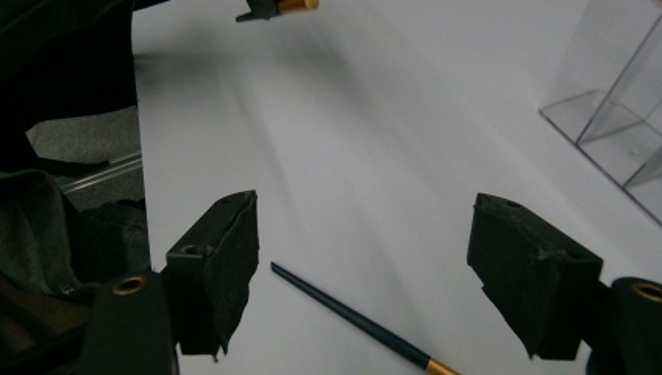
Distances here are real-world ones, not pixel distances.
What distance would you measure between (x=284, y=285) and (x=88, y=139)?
1.306 m

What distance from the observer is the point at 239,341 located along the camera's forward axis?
197 mm

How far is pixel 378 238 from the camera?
0.223 m

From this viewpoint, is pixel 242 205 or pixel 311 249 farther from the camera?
pixel 311 249

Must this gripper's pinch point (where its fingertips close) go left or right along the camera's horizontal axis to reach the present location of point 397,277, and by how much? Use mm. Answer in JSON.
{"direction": "right", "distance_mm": 32}

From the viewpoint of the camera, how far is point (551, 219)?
214mm

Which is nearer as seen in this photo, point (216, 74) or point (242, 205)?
point (242, 205)

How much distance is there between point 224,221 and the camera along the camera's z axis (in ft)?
0.266

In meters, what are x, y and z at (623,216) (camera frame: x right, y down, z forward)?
(0.182, 0.018, 0.209)

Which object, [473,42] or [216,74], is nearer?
[473,42]

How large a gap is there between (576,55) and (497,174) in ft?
0.294

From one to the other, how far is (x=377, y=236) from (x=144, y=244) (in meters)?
0.222

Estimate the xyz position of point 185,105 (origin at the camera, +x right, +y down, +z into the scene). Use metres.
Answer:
(-0.143, -0.080, 0.333)

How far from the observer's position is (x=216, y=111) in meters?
0.322

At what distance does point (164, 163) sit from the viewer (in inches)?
11.40

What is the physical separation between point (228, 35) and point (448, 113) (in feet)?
0.899

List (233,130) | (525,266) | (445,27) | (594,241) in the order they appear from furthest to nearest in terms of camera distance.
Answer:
(445,27) > (233,130) > (594,241) > (525,266)

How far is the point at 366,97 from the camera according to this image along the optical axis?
306 mm

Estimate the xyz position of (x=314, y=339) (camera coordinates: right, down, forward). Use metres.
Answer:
(-0.009, 0.086, 0.192)

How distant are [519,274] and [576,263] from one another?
0.048ft

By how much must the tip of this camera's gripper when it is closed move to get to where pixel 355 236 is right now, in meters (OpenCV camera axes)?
(0.008, 0.026, 0.114)

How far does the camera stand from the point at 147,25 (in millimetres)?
435

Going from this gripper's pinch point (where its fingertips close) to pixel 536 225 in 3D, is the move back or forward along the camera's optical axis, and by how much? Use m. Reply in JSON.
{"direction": "back", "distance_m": 0.034}

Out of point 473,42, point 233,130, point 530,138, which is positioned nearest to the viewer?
point 530,138

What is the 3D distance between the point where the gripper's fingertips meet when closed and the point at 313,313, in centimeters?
11.3

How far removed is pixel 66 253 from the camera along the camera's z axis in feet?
0.942
